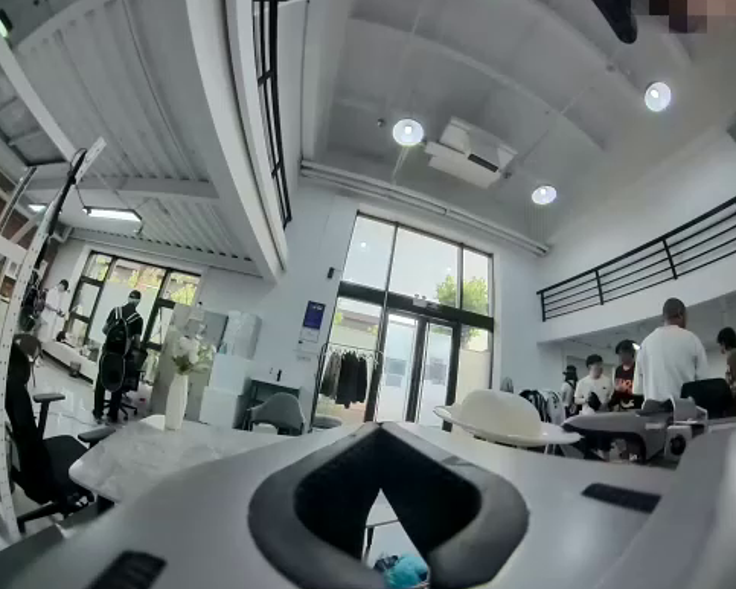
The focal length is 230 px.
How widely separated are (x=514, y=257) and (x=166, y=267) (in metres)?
7.913

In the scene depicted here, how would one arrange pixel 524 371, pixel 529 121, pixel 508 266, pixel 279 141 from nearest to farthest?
1. pixel 279 141
2. pixel 529 121
3. pixel 524 371
4. pixel 508 266

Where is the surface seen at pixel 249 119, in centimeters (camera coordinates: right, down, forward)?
(-90.6, -133.9, 144.3)

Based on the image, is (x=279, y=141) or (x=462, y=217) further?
(x=462, y=217)

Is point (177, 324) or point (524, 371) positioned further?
point (524, 371)

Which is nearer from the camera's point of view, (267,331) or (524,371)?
(267,331)

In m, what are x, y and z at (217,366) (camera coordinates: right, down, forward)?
(-2.113, 0.978, 2.816)

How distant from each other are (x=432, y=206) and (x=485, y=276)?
2.138 m

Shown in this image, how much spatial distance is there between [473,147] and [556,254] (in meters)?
3.788

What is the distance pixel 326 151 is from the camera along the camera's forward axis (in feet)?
16.128

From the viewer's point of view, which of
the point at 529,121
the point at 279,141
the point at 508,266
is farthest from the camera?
the point at 508,266

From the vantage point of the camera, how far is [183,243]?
11.563 feet

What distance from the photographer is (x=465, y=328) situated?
184.13 inches

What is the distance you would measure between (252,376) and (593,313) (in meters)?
6.668

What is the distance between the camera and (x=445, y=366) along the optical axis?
4325 mm

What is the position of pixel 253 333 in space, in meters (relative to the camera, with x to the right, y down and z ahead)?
(-1.757, 0.578, 3.319)

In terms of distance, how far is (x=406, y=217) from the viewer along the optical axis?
4986mm

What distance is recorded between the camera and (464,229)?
5.147m

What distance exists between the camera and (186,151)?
1.715 metres

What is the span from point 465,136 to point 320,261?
3528 mm

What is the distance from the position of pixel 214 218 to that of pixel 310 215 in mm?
1996

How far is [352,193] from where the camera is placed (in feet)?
16.015

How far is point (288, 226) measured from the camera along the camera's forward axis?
14.035ft
